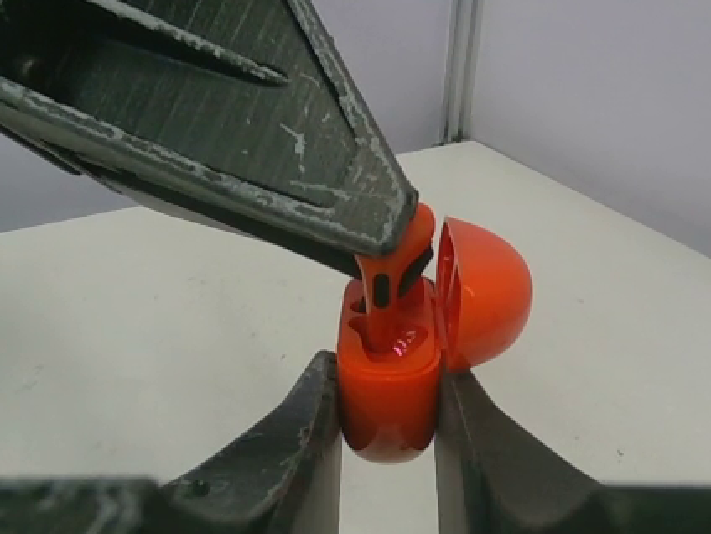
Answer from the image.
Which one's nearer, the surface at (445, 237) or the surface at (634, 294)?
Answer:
the surface at (445, 237)
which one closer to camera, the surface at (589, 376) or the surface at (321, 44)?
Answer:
the surface at (321, 44)
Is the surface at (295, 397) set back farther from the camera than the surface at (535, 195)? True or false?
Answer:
false
